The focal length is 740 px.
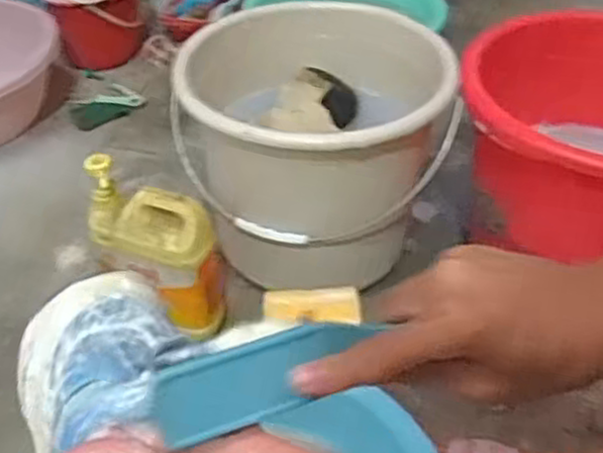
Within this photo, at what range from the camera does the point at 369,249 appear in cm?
90.9

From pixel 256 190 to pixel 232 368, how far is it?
1.656ft

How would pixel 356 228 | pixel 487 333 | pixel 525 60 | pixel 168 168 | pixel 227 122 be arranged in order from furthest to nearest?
pixel 168 168 → pixel 525 60 → pixel 356 228 → pixel 227 122 → pixel 487 333

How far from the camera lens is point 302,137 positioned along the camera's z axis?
757 mm

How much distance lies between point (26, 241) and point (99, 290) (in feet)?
2.449

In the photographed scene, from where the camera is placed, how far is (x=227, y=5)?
4.940 ft

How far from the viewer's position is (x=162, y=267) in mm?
831

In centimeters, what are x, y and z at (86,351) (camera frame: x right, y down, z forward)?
(-11.3, 6.5, 38.6)

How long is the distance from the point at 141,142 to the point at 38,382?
0.909 m

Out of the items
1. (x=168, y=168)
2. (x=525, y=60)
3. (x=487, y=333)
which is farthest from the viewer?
(x=168, y=168)

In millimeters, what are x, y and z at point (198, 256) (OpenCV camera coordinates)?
(-114, 33, 815)

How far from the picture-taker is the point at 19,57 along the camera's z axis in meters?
1.322

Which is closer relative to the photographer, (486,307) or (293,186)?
(486,307)

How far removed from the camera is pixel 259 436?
367mm

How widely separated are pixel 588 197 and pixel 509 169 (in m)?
0.089

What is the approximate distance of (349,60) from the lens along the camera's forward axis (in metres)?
1.014

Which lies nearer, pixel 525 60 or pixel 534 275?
pixel 534 275

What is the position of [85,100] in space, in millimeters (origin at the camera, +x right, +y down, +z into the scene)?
(-402, -233, 1333)

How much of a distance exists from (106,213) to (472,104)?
0.425 m

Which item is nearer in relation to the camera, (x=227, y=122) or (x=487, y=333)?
(x=487, y=333)

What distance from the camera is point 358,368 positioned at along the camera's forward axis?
359 millimetres

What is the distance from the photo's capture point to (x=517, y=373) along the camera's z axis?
0.346 meters

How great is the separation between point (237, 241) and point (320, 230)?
4.45 inches
